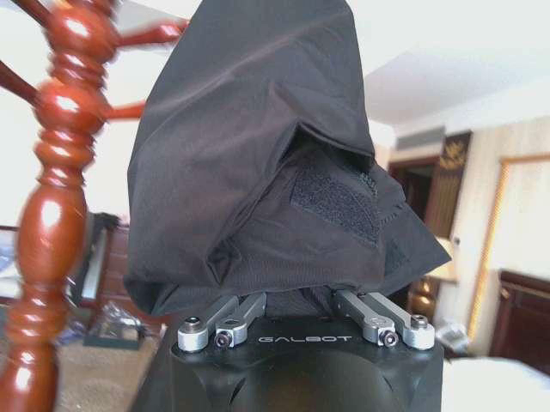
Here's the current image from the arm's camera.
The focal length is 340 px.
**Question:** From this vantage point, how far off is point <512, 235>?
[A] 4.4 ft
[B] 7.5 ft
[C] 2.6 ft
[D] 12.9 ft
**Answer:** B

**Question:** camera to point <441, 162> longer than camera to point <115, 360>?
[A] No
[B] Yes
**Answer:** B

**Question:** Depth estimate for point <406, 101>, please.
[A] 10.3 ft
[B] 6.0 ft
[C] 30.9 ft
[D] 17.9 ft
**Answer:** A

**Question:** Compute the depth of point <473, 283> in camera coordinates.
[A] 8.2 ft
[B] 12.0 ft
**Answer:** A

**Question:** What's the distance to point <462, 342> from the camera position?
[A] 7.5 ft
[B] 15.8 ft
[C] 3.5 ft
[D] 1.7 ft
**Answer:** A

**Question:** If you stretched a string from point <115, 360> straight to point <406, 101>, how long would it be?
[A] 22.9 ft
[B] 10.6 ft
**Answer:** B

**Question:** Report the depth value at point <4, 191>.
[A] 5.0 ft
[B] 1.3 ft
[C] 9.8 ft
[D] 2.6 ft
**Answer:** C

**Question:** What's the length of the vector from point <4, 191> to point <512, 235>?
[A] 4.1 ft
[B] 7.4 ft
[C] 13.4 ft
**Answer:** C

